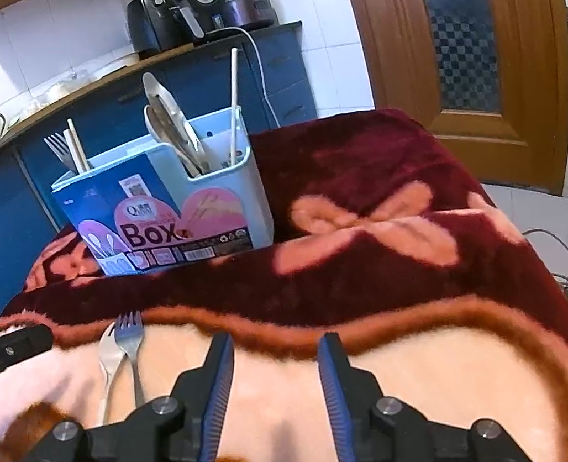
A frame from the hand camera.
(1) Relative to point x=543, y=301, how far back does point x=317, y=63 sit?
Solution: Depth difference is 1247 millimetres.
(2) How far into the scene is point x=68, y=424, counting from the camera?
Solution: Depth: 62 millimetres.
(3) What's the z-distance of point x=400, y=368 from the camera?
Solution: The camera is 161 millimetres from point x=400, y=368.
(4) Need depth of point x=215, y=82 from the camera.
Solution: 1010 millimetres or so.
